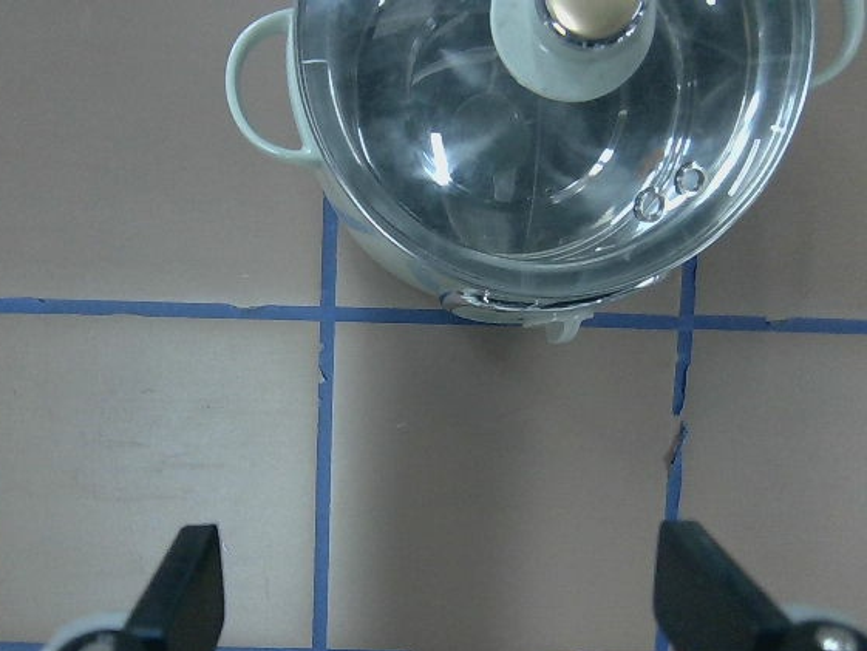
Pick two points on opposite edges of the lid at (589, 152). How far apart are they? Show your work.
Physical span: about 21.1 cm
Edges: (322, 152), (782, 152)
Apparent span = 782 - 322 = 460 px
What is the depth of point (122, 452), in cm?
49.0
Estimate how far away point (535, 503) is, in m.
0.495
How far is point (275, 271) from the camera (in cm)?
47.9
